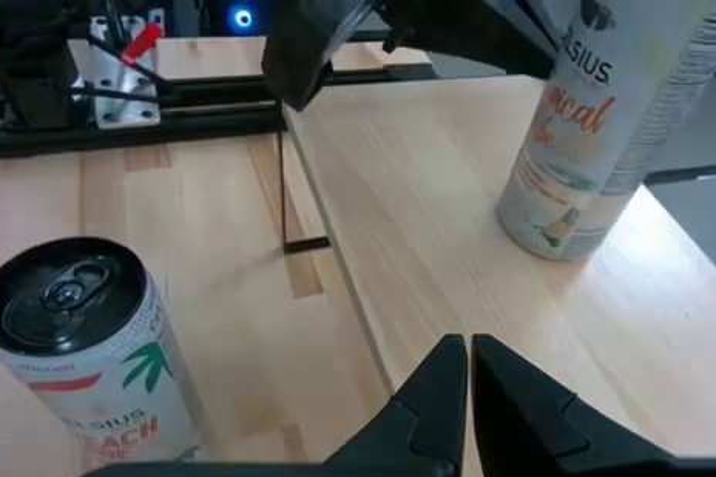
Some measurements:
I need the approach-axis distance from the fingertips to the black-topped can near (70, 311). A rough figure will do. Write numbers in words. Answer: Seventy-one millimetres
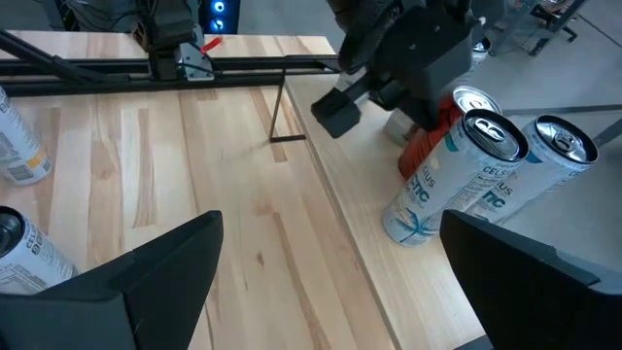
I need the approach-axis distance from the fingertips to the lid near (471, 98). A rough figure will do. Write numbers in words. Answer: Two hundred forty-three millimetres
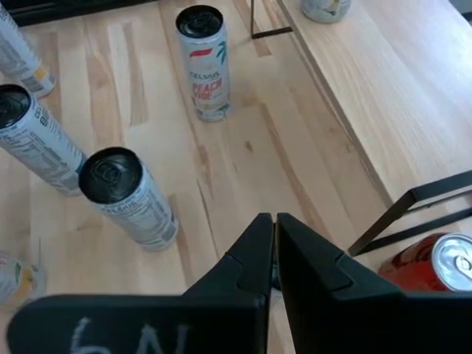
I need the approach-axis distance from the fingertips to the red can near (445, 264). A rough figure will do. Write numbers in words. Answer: One hundred thirty-eight millimetres
